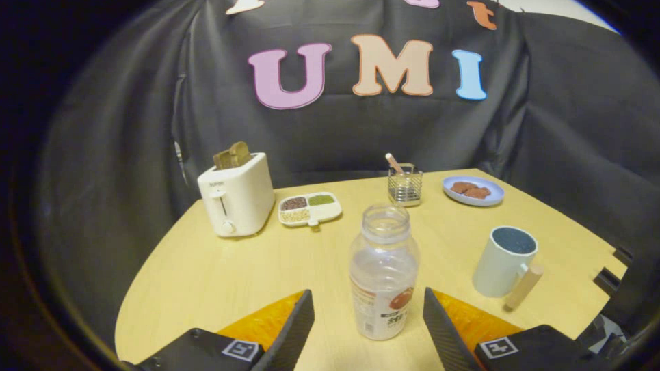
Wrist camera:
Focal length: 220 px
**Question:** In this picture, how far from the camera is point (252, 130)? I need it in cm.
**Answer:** The camera is 70.4 centimetres from point (252, 130).

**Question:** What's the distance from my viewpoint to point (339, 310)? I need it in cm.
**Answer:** About 25.5 centimetres.

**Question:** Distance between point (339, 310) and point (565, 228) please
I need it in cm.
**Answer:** Best guess: 62.7 centimetres.

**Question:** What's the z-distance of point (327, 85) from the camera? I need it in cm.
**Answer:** I'd say 67.3 centimetres.

